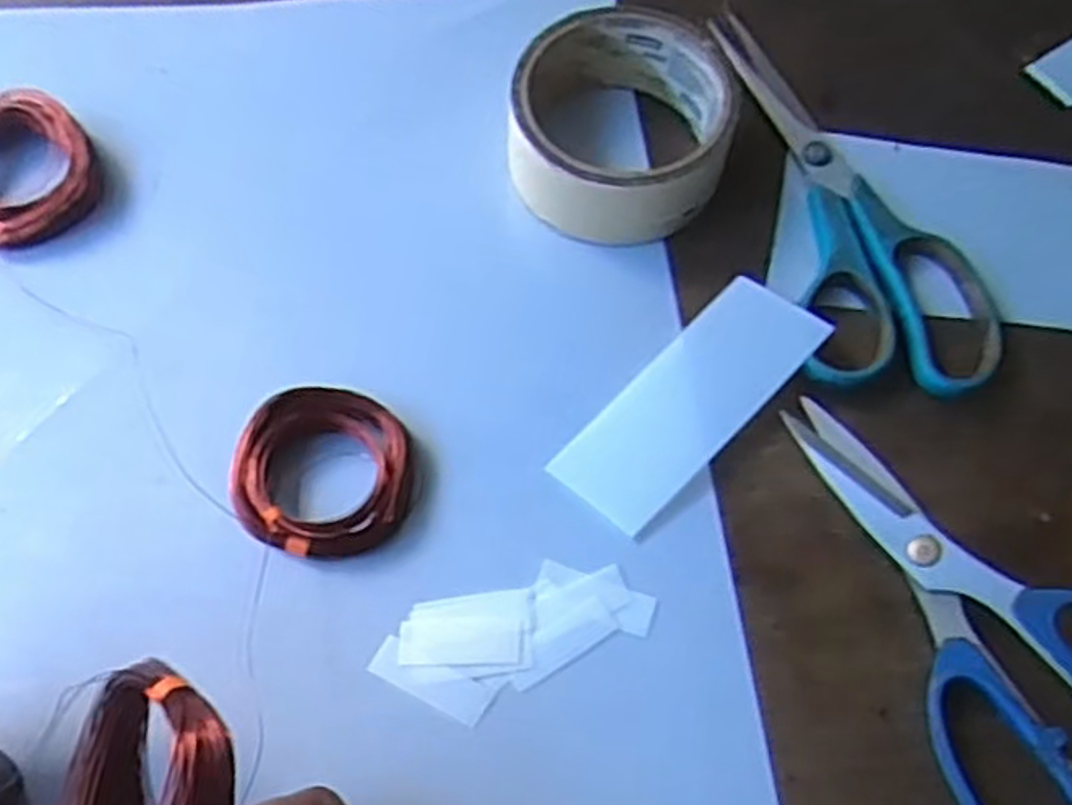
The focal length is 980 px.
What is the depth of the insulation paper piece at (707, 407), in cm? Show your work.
Opposite edges: (790, 301), (589, 507)
True size across the view ~ 11.0 cm
Size in pixels = sqrt((790 - 589)**2 + (507 - 301)**2) = 288 px
Distance = focal length * true size / size in pixels = 980 * 11.0 / 288 = 37.4 cm
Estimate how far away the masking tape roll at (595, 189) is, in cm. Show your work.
Opposite edges: (623, 6), (623, 246)
True size across the view ~ 9.8 cm
Size in pixels = 246 - 6 = 240 px
Distance = focal length * true size / size in pixels = 980 * 9.8 / 240 = 40.0 cm
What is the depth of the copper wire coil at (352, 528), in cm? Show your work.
Opposite edges: (228, 475), (416, 475)
True size across the view ~ 6.9 cm
Size in pixels = 416 - 228 = 188 px
Distance = focal length * true size / size in pixels = 980 * 6.9 / 188 = 36.0 cm
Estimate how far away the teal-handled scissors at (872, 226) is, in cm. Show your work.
Opposite edges: (708, 28), (1002, 335)
True size across the view ~ 17.5 cm
Size in pixels = sqrt((1002 - 708)**2 + (335 - 28)**2) = 425 px
Distance = focal length * true size / size in pixels = 980 * 17.5 / 425 = 40.4 cm
